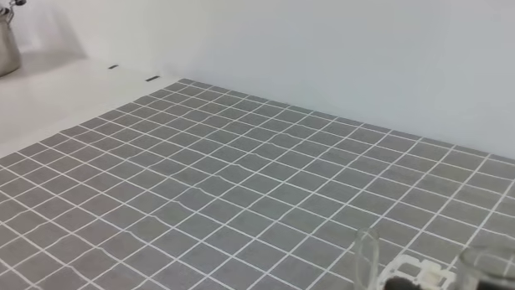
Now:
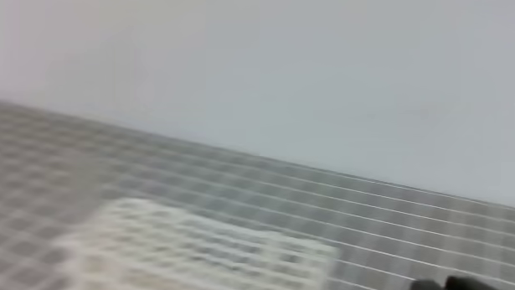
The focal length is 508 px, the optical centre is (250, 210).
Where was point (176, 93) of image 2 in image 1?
[423, 79]
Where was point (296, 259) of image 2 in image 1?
out of view
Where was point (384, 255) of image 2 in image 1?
out of view
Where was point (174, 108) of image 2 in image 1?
[418, 97]
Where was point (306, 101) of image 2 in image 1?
out of view
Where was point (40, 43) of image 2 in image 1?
[260, 18]
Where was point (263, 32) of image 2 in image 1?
out of view
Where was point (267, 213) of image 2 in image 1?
out of view
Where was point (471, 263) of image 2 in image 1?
out of view
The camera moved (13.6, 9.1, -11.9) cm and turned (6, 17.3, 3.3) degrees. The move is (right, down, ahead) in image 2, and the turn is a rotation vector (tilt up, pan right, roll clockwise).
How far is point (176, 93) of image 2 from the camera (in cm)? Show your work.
In image 1: (423, 79)
Lens distortion: small
Corrected for the turn = (423, 79) rotated by (-6, -17.3, -3.3) degrees = (256, 135)
Parallax in x = 256 - 176 = 80 px
Pixels from centre = 256 - 250 = 6 px
Depth = (focal length · move right - pixels from centre · move ahead) / parallax = (508 · 13.6 - 6 · (-11.9)) / 80 = (6908.8 - (-71.4)) / 80 = 6980.2 / 80 = 87.3 cm
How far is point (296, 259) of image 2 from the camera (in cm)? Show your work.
In image 1: out of view, so can't triangulate
Estimated depth ≈ 46.6 cm
